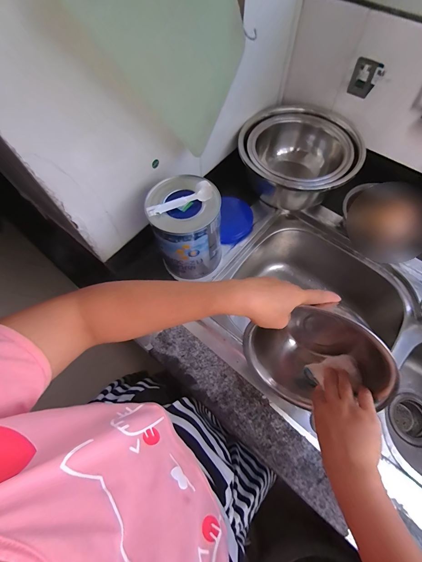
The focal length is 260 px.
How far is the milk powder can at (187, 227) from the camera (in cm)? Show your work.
Edges: (182, 174), (182, 280)
Real size: about 19.3 cm
Apparent size = 280 - 174 = 106 px
Depth = focal length * real size / apparent size = 260 * 19.3 / 106 = 47.3 cm
